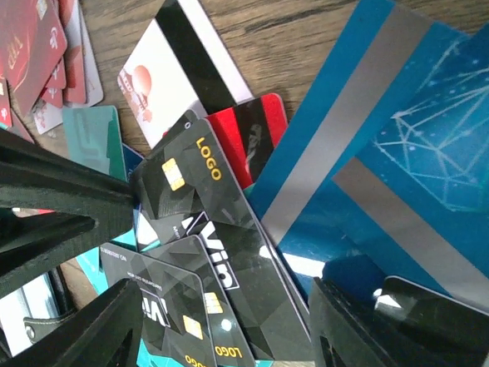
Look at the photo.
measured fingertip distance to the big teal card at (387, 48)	0.08 meters
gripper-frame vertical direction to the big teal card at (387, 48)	up
